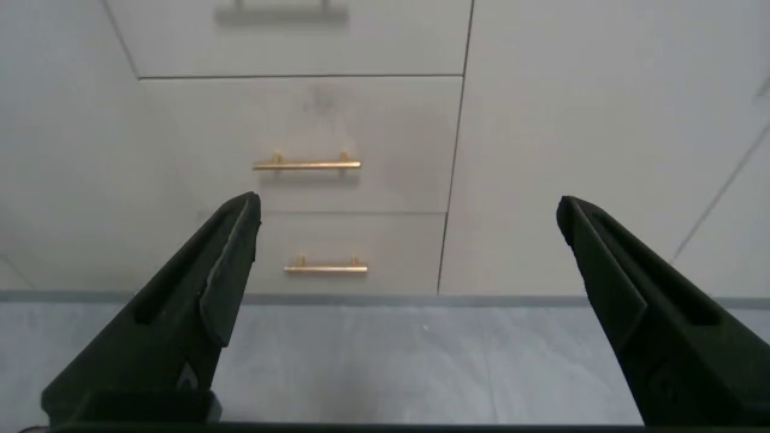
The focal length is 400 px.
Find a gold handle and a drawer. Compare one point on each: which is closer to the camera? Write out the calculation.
Gold handle: pixel (277, 164), depth: about 52.3 cm
Drawer: pixel (190, 37), depth: about 42.8 cm
Depths: 42.8 < 52.3
Closer: drawer
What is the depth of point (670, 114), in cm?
48.5
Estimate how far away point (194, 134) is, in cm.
50.7
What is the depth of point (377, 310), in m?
0.820
